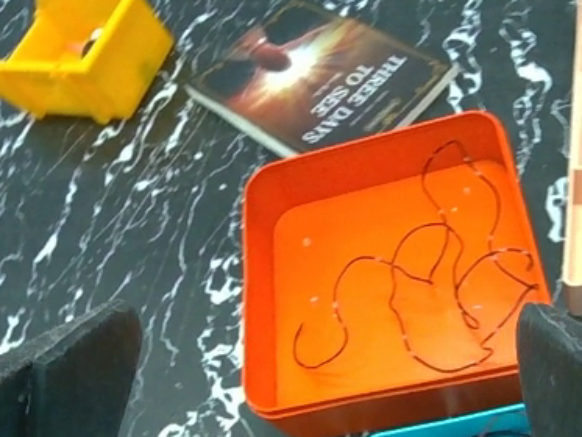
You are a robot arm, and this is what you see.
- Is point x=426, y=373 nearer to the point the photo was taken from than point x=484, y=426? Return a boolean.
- false
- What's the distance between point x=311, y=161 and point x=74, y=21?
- 15.3 in
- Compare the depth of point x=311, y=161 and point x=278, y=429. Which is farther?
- point x=311, y=161
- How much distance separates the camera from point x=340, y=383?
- 17.2 in
